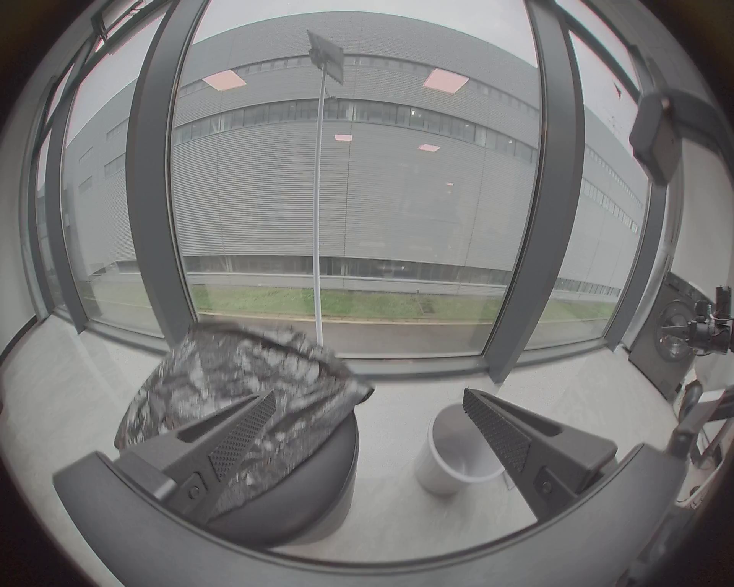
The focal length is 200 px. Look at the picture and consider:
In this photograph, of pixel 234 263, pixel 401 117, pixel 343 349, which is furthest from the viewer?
pixel 343 349

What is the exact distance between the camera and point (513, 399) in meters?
0.741

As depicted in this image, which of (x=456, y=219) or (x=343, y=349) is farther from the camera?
(x=343, y=349)

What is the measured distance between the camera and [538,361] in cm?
91.8

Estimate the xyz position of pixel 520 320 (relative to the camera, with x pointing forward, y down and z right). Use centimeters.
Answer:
(69.0, 10.2, 62.6)

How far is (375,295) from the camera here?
0.732 m

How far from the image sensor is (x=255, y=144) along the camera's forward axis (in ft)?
1.719

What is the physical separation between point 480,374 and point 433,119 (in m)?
1.099

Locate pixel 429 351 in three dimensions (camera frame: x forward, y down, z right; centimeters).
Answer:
(87.6, 25.7, 28.6)

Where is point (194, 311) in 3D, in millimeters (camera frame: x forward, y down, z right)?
(675, 66, -737)

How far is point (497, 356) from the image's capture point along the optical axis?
800 millimetres

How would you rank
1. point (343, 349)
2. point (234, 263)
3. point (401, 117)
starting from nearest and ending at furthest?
1. point (401, 117)
2. point (234, 263)
3. point (343, 349)

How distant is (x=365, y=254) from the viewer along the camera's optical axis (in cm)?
66.2

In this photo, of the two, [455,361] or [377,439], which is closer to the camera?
[377,439]

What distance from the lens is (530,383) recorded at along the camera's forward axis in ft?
2.709

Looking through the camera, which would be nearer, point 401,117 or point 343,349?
point 401,117

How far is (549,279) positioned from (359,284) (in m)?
0.714

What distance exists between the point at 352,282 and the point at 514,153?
0.807m

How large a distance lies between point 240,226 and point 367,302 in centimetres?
55.6

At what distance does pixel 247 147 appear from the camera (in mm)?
528

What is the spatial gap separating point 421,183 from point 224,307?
85.8cm

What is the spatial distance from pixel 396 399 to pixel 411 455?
242 mm

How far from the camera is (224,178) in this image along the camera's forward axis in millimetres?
580
